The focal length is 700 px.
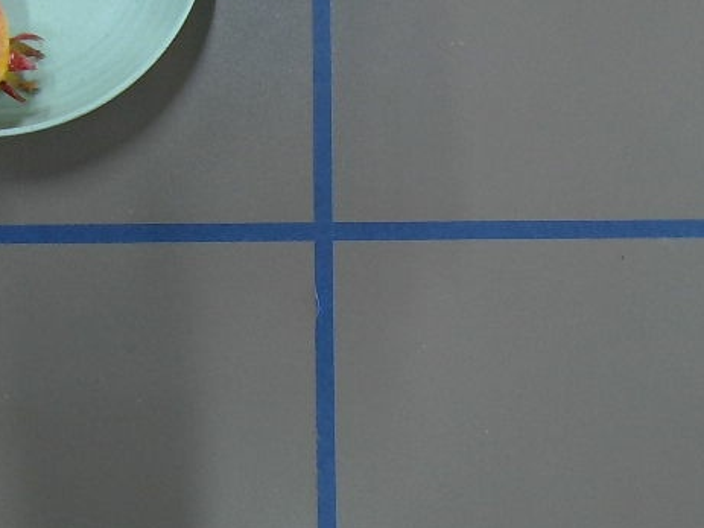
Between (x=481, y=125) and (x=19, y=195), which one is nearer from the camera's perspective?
(x=19, y=195)

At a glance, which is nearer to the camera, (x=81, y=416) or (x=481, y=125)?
(x=81, y=416)

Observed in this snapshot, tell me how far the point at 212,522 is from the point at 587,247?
10.05 inches

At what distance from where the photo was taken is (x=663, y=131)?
0.411 meters

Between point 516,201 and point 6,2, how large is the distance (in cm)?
29.4

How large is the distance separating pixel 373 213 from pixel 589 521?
0.207 metres

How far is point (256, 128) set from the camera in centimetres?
38.4

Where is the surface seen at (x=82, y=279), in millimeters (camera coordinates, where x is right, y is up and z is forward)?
(-144, -8, 367)

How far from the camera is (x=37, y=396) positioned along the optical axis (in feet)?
1.181

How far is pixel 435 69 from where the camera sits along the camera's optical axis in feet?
1.305

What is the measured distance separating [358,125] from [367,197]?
0.131 ft

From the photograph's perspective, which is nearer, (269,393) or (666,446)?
(269,393)

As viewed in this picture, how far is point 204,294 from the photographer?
37.4 cm

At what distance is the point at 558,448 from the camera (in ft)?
1.285

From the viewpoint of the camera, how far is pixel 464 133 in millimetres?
397

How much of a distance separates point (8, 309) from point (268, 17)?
0.211 m

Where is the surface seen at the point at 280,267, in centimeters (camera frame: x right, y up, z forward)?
(-3.9, -0.2, 38.0)

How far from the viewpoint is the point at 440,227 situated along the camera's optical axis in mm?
392

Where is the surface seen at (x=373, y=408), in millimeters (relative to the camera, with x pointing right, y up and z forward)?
(11, -79, 381)

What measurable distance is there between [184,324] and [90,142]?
0.363ft

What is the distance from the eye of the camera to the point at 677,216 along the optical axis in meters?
0.409
